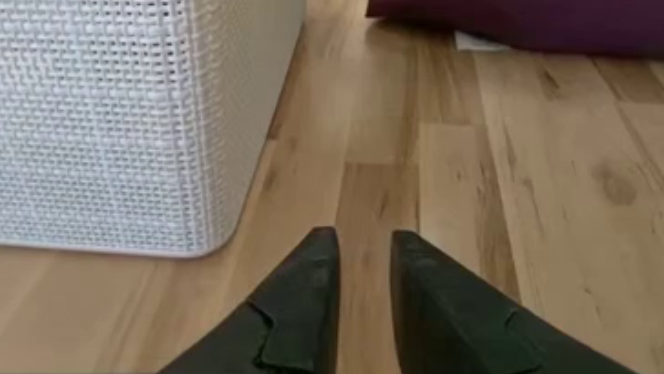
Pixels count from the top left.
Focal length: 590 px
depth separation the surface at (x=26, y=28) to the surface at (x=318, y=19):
0.320 metres
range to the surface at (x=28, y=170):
0.266 metres
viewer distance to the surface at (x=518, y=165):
0.360 metres
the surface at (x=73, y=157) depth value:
0.260 metres
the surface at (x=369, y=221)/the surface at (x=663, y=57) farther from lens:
The surface at (x=663, y=57)
